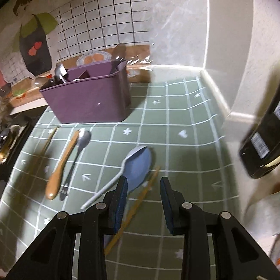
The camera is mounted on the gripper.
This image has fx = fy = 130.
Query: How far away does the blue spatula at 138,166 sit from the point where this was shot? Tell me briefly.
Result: Maybe 18.9 cm.
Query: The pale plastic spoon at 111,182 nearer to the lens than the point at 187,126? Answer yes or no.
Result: Yes
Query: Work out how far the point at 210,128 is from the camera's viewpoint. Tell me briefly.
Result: That's 20.8 cm.
